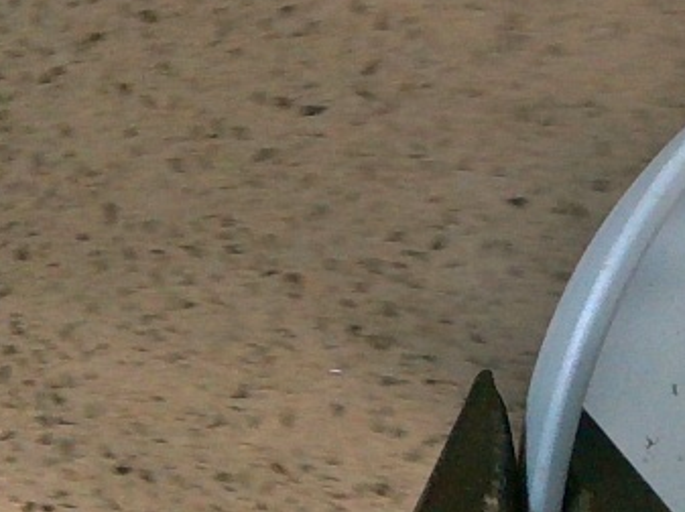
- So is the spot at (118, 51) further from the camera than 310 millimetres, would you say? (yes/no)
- No
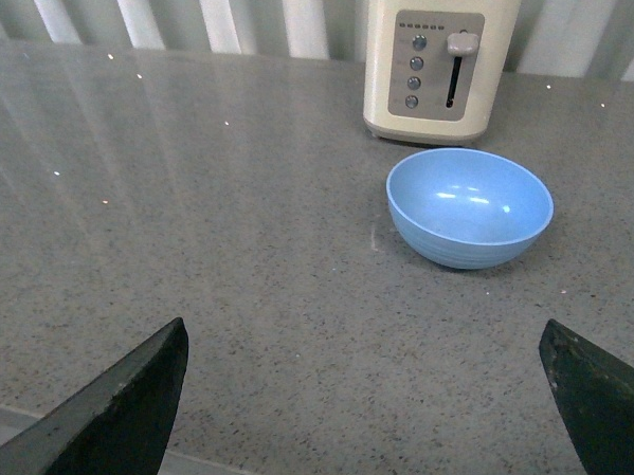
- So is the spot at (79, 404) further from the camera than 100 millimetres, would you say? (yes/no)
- No
